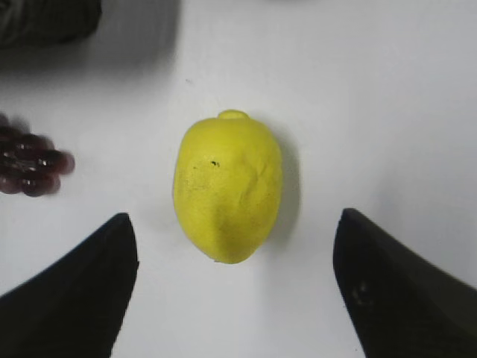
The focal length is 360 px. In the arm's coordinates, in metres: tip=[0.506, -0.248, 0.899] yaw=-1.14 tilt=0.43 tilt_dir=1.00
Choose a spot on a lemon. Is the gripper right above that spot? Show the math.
Lemon: pixel (228, 187)
Spot straight below the gripper: (262, 210)
Gap right in the image: about -0.015 m
Gap up in the image: about 0.011 m
Image right, in the arm's axes = (cos(yaw), sin(yaw)) = (cos(-1.14), sin(-1.14)) = (0.418, -0.909)
Image up, in the arm's axes = (-sin(yaw), cos(yaw)) = (0.909, 0.418)
Move = gap right * image right + gap up * image up = -0.015 * (0.418, -0.909) + 0.011 * (0.909, 0.418) = (0.004, 0.018) m
Goal = tip + move = (0.506, -0.248) + (0.004, 0.018) = (0.510, -0.230) m
Length of the move = sqrt(0.004^2 + 0.018^2) = 0.018 m
Lined up (within 0.02 m)? 0.018 < 0.02, so yes
